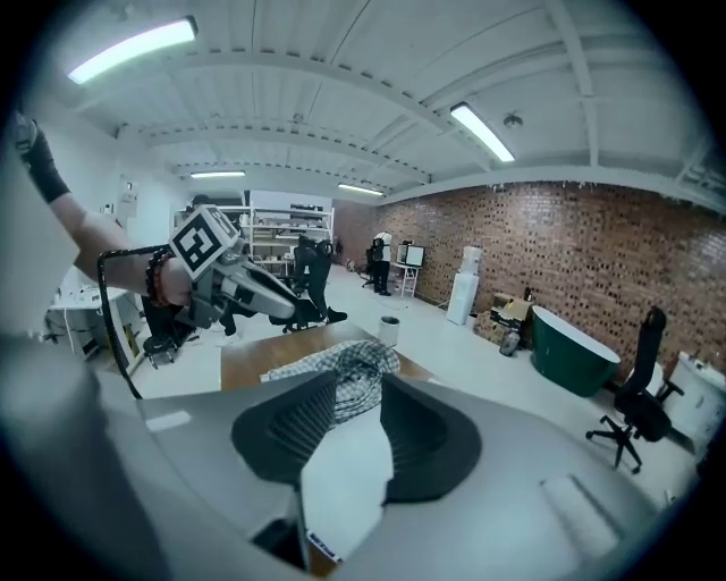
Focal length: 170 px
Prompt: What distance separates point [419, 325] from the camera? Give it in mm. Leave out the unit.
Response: 2504

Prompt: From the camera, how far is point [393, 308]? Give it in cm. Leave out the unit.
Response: 310.8

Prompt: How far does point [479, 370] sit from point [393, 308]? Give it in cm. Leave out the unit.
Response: 180.1

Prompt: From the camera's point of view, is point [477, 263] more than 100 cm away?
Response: yes

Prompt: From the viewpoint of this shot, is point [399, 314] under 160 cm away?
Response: no

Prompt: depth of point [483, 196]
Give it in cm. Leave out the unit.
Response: 244.5

